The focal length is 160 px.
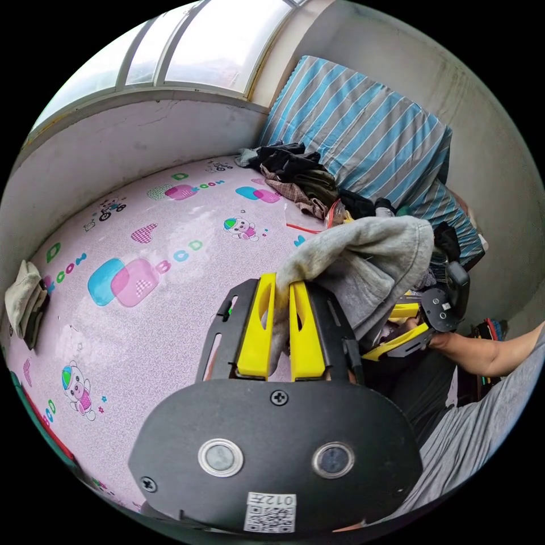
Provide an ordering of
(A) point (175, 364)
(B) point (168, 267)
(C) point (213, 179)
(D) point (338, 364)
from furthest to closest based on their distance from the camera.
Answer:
(C) point (213, 179) > (B) point (168, 267) > (A) point (175, 364) > (D) point (338, 364)

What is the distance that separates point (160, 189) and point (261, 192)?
0.562m

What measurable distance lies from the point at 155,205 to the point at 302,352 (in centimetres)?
80.8

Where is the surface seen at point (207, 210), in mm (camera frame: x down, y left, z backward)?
(-284, 294, -626)

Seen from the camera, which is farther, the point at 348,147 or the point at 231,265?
the point at 348,147

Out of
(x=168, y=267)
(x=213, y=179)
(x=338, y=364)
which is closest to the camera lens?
(x=338, y=364)

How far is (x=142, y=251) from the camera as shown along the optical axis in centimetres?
41.9

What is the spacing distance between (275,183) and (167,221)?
673 mm

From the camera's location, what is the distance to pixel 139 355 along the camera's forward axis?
265 millimetres

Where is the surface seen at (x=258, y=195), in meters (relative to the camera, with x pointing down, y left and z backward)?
(-0.462, 0.098, -0.839)

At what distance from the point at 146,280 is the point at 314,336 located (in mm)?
488

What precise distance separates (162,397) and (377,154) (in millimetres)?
1618

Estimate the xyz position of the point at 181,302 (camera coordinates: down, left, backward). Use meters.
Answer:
(0.068, 0.249, -0.379)

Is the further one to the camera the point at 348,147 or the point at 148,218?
the point at 348,147

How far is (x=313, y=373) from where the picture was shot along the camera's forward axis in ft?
0.201

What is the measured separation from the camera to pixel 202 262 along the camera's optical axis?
18.76 inches

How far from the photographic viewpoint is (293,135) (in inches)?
40.08

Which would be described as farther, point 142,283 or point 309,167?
point 309,167

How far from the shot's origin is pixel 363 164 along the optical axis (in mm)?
908

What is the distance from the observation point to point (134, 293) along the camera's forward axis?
1.090ft

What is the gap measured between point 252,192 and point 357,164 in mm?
835

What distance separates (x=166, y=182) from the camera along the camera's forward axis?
2.200ft

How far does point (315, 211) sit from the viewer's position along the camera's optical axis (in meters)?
0.859
